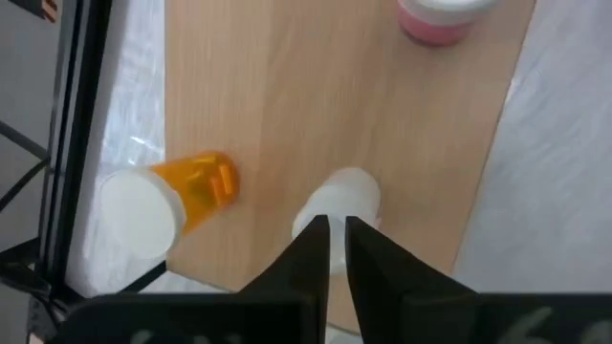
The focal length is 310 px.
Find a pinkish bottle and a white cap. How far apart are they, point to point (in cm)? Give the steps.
Pinkish bottle: pixel (436, 20), depth ≈ 9.2 cm
White cap: pixel (141, 204), depth ≈ 14.1 cm
Offset in the image plane ≈ 12.9 cm
Depth offset = 14.1 − 9.2 = 4.9 cm
Straight-line distance = √(offset in the image plane² + depth offset²) = √(12.9² + 4.9²) = 13.8 cm
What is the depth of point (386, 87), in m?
0.161
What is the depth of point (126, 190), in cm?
14.1
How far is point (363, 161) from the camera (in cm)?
17.4
